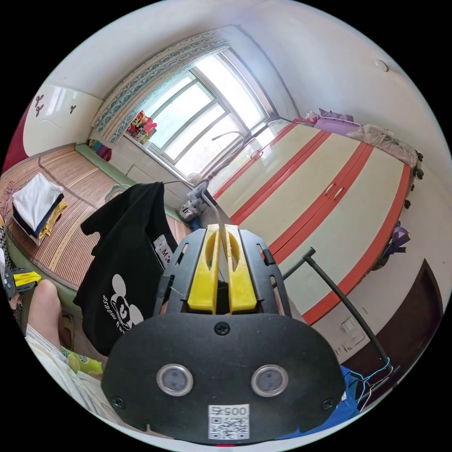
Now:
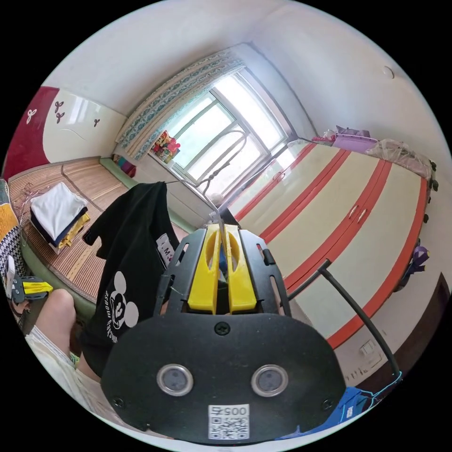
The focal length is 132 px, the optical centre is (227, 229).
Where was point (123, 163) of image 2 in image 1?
[98, 147]
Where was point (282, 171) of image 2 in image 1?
[260, 149]
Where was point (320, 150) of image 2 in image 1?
[300, 130]
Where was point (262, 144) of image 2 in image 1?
[242, 123]
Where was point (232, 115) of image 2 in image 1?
[212, 94]
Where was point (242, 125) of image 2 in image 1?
[222, 104]
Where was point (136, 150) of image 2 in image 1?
[111, 133]
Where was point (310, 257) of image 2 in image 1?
[285, 232]
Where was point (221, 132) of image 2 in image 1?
[200, 111]
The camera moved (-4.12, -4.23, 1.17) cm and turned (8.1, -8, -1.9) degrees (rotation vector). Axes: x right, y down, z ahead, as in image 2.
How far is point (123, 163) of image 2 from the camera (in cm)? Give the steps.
Same point in image 1: (98, 147)
Lens distortion: too large to triangulate
Estimated depth ≈ 167.5 cm
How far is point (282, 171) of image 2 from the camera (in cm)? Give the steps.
Same point in image 1: (260, 149)
Lens distortion: too large to triangulate
Estimated depth ≈ 169.9 cm
